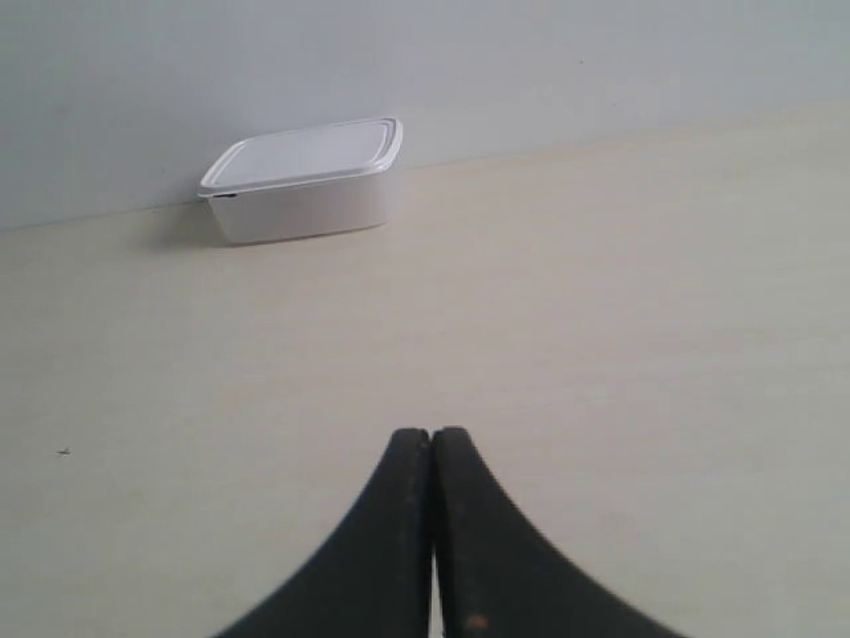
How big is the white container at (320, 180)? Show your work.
True size ≈ 17.4 cm
Edges: (203, 197), (387, 170)
Apparent size = sqrt((387 - 203)^2 + (197 - 170)^2) = 186 px
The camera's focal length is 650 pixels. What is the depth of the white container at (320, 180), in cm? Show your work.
Depth = focal length * true size / apparent size = 650 * 17.4 / 186 = 60.8 cm
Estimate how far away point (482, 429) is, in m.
0.370
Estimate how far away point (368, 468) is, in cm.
36.3
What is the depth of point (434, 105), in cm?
67.5
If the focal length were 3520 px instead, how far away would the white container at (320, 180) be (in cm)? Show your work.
Depth = focal length * true size / apparent size = 3520 * 17.4 / 186 = 329.3 cm
